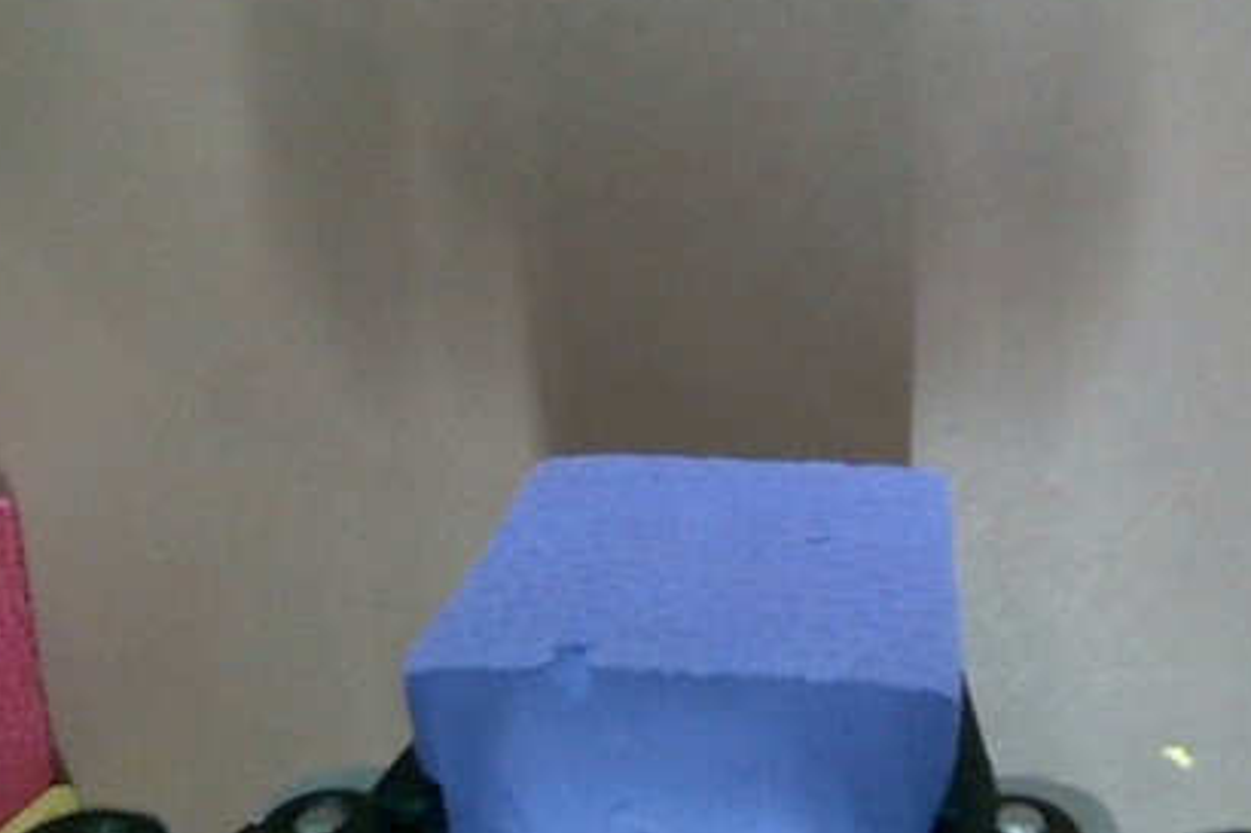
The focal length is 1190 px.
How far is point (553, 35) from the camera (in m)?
0.19
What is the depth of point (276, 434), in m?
0.21
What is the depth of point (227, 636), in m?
0.22
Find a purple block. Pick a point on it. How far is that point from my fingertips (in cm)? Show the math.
Where the fingertips would meet: pixel (716, 756), depth ~ 16.4 cm
Purple block: pixel (681, 694), depth ~ 11.6 cm
Forward = object depth - fingertip depth = 11.6 - 16.4 = -4.8 cm
Right of the fingertips ~ 0.0 cm
Down from the fingertips ~ -2.4 cm
Distance = sqrt(forward**2 + right**2 + down**2) = sqrt((-4.8)**2 + 0.0**2 + (-2.4)**2) = 5.4 cm
